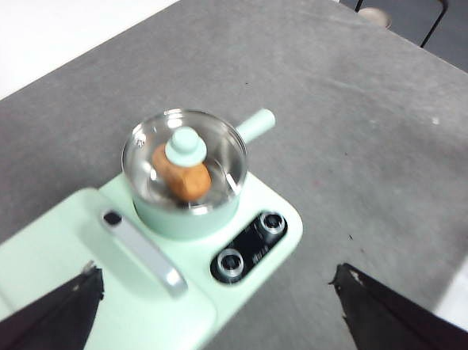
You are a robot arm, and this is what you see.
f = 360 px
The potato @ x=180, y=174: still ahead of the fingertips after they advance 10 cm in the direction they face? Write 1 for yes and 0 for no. 1
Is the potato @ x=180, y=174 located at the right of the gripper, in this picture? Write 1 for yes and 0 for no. 0
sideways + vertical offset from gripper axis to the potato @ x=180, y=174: 5.0 cm to the left, then 6.5 cm down
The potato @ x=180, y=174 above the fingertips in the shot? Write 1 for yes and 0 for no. 1
